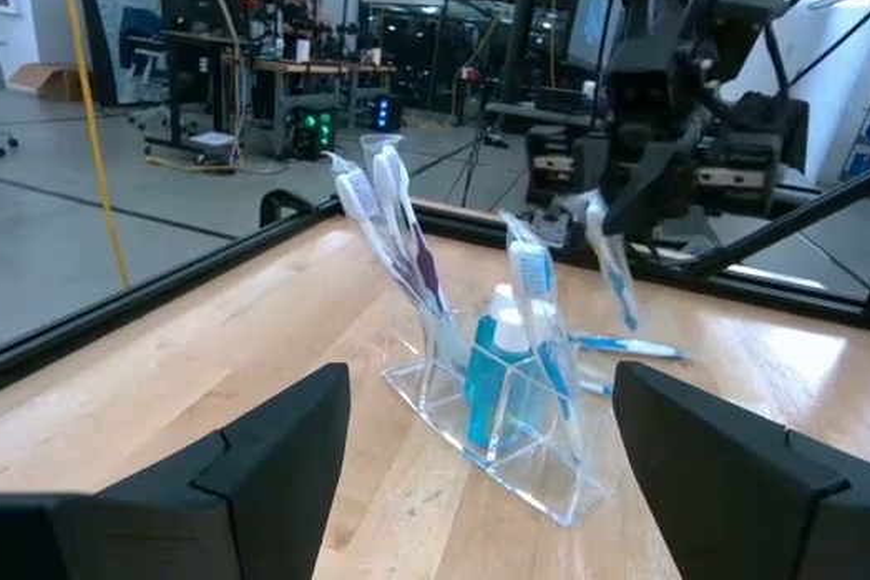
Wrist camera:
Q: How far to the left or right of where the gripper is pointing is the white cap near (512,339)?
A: 4.1 cm to the right, more or less.
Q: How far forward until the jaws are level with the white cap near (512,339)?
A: Still 21.0 cm.
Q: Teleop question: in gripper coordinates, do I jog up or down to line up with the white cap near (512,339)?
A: Shift down.
